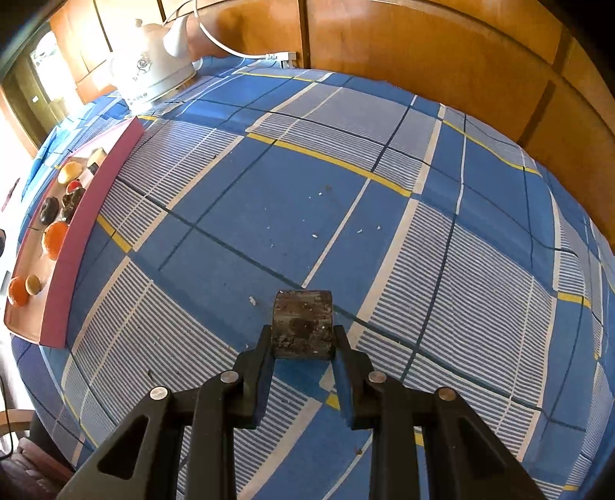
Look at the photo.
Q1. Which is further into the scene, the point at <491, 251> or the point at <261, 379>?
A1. point at <491, 251>

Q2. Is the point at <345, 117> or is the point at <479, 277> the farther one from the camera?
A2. point at <345, 117>

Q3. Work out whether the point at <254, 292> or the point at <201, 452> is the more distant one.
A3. point at <254, 292>

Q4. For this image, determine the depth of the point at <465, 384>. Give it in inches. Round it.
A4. 4

